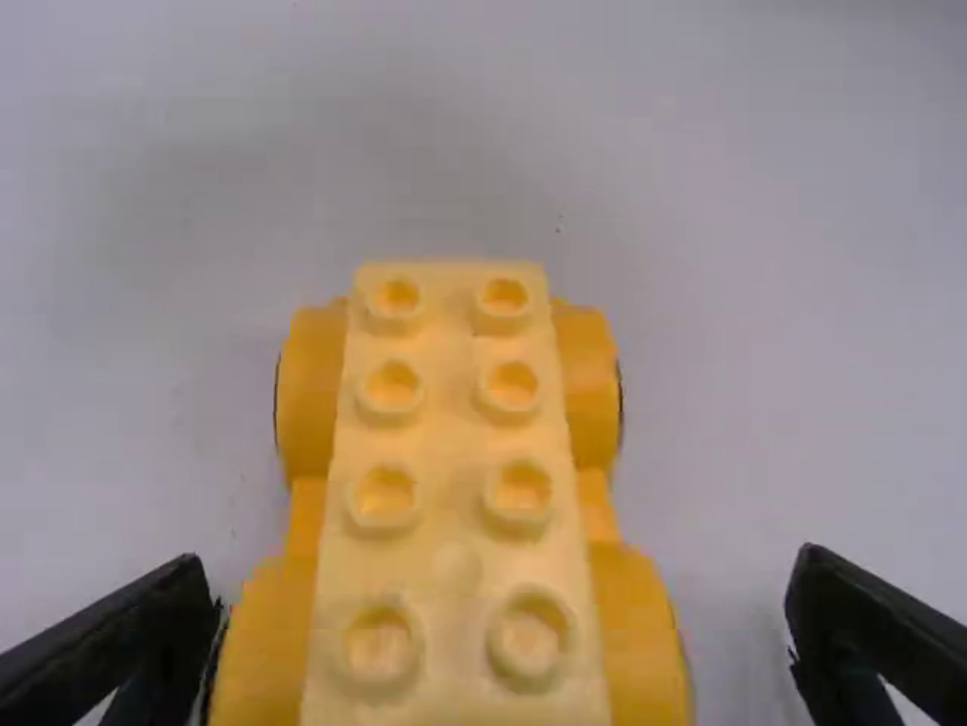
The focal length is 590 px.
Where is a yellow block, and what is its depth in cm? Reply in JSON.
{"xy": [455, 613], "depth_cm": 6.6}
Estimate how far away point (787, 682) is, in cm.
10.1
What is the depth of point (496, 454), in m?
0.08
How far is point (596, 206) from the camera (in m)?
0.18
